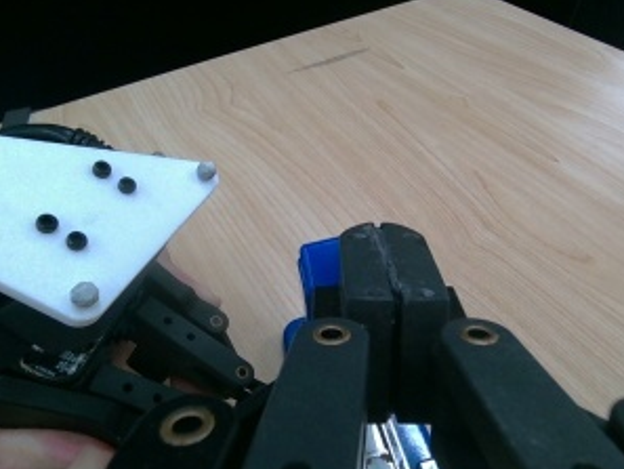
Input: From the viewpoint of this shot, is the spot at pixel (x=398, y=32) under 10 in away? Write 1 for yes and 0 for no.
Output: 0
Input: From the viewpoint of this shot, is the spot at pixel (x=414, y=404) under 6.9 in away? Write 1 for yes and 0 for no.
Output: 1
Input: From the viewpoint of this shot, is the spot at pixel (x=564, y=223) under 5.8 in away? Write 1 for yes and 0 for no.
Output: 0
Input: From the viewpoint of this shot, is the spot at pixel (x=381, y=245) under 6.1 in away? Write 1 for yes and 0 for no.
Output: 1
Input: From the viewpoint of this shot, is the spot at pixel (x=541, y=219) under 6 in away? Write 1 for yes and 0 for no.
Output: 0
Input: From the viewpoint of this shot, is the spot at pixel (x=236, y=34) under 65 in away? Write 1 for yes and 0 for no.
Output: 1
